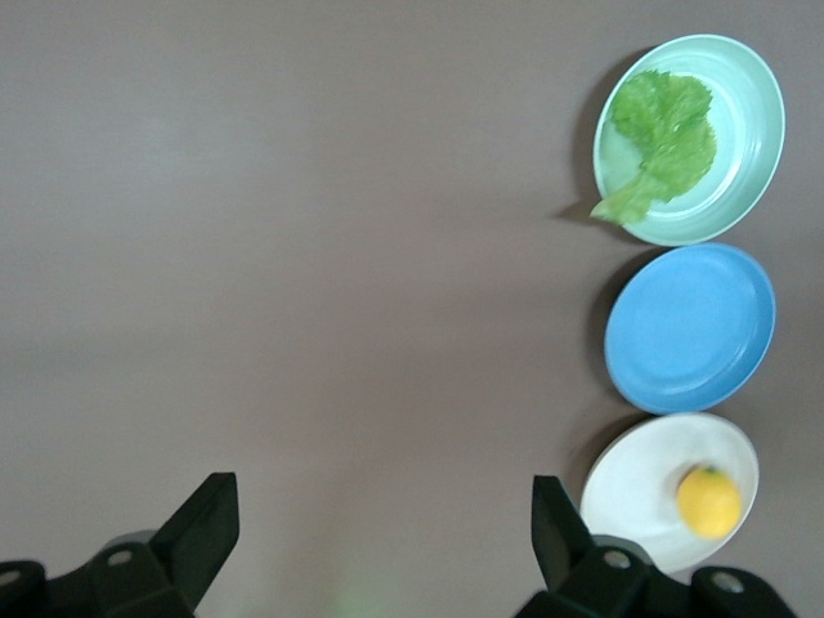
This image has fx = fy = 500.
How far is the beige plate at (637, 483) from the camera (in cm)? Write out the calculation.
Real size: about 19.5 cm
Edges: (606, 448), (744, 522)
Size in the image = sqrt((744 - 606)^2 + (522 - 448)^2) = 157 px
Distance = focal length * real size / size in the image = 500 * 19.5 / 157 = 62.1 cm
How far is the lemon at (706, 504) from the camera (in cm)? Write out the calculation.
Real size: about 7.8 cm
Edges: (686, 525), (732, 480)
Size in the image = sqrt((732 - 686)^2 + (525 - 480)^2) = 64 px
Distance = focal length * real size / size in the image = 500 * 7.8 / 64 = 60.9 cm
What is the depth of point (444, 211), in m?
0.508
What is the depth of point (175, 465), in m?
0.558
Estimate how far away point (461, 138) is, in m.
0.490
